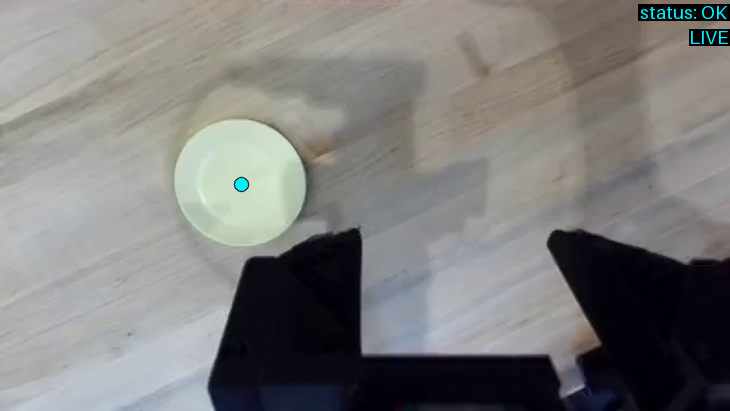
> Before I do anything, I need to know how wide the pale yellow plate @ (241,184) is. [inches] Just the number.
4.6
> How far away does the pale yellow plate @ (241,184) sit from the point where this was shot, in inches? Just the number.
14.9
